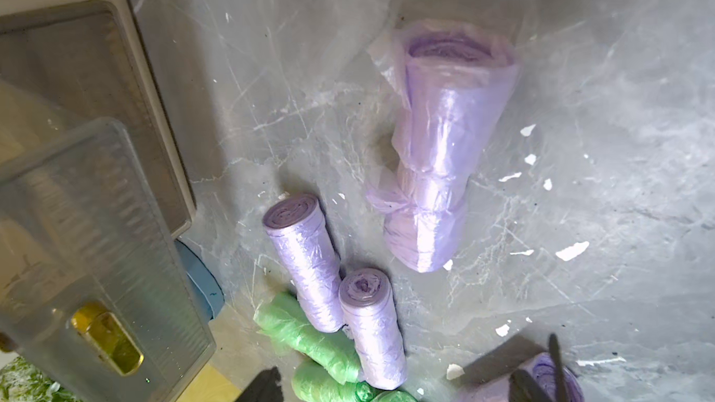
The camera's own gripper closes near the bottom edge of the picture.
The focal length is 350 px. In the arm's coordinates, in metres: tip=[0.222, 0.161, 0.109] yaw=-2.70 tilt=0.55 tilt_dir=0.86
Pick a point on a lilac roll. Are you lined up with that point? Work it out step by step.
Lilac roll: at (293, 220)
Going straight down, the gripper lands at: (496, 175)
Offset right in the picture ≈ -0.109 m
Offset up in the picture ≈ -0.055 m
Picture right, in the arm's axes = (cos(yaw), sin(yaw)) = (cos(-2.70), sin(-2.70)) = (-0.904, -0.427)
Picture up, in the arm's axes = (-sin(yaw), cos(yaw)) = (0.427, -0.904)
Move = offset right * picture right + offset up * picture up = -0.109 * (-0.904, -0.427) + (-0.055) * (0.427, -0.904) = (0.075, 0.096) m
Target = tip + move = (0.222, 0.161) + (0.075, 0.096) = (0.297, 0.257) m
Distance to move = sqrt(0.075^2 + 0.096^2) = 0.122 m
Lined up (within 0.02 m)? 0.122 >= 0.02, so no
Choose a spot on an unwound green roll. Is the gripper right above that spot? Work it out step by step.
Unwound green roll: at (318, 389)
Going straight down, the gripper lands at: (496, 175)
Offset right in the picture ≈ -0.120 m
Offset up in the picture ≈ -0.282 m
Picture right, in the arm's axes = (cos(yaw), sin(yaw)) = (cos(-2.70), sin(-2.70)) = (-0.904, -0.427)
Picture up, in the arm's axes = (-sin(yaw), cos(yaw)) = (0.427, -0.904)
Move = offset right * picture right + offset up * picture up = -0.120 * (-0.904, -0.427) + (-0.282) * (0.427, -0.904) = (-0.012, 0.306) m
Target = tip + move = (0.222, 0.161) + (-0.012, 0.306) = (0.210, 0.467) m
Distance to move = sqrt((-0.012)^2 + 0.306^2) = 0.306 m
Lined up (within 0.02 m)? 0.306 >= 0.02, so no
